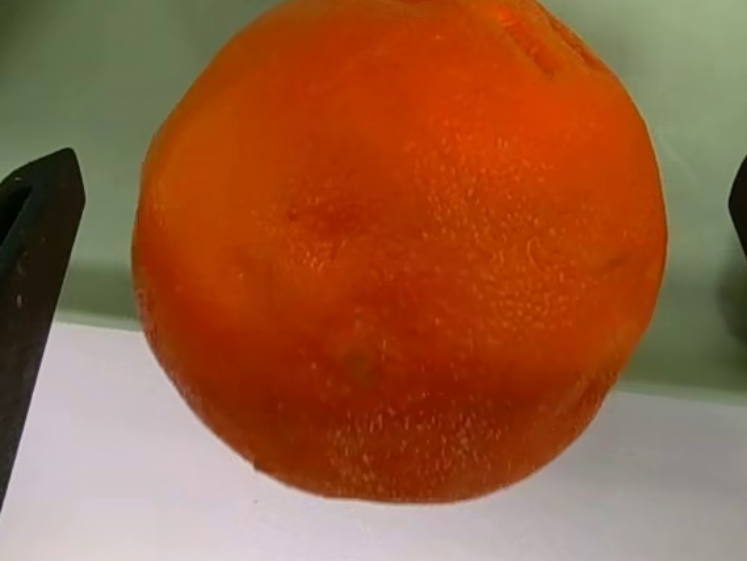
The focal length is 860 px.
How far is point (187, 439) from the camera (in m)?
0.19
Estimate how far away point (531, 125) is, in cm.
9.3
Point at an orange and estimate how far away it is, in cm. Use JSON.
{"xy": [402, 238], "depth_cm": 9.4}
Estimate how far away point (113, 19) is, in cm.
15.9
